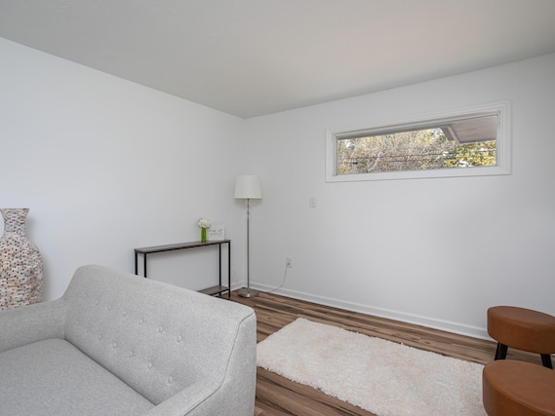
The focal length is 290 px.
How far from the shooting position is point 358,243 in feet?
10.9

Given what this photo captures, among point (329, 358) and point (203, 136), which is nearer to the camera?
point (329, 358)

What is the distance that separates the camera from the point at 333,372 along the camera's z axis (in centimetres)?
207

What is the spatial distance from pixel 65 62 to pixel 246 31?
163 centimetres

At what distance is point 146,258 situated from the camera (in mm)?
3081

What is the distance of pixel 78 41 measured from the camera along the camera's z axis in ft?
7.24

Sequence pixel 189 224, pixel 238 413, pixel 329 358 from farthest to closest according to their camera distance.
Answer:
pixel 189 224 > pixel 329 358 > pixel 238 413

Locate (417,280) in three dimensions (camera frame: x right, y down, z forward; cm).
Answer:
(144, 74, 297)

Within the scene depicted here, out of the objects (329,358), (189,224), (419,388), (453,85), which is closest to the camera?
(419,388)

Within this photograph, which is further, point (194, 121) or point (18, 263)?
point (194, 121)

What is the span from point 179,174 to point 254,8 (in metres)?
2.08

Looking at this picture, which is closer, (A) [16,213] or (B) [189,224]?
(A) [16,213]

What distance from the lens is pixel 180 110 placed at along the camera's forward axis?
3.41m

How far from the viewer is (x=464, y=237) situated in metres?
2.73

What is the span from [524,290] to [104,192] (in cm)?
386

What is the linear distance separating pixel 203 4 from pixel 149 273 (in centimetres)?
254

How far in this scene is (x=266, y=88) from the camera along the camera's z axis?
3103mm

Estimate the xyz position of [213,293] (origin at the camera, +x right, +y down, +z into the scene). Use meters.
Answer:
(-0.77, 1.03, 3.49)

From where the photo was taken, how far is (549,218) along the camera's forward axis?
2.38 metres

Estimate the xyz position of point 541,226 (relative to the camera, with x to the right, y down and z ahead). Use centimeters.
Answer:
(221, 16, 242)

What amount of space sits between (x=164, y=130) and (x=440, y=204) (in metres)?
3.00

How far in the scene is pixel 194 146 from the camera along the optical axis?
3584 mm

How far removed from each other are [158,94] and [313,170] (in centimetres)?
197
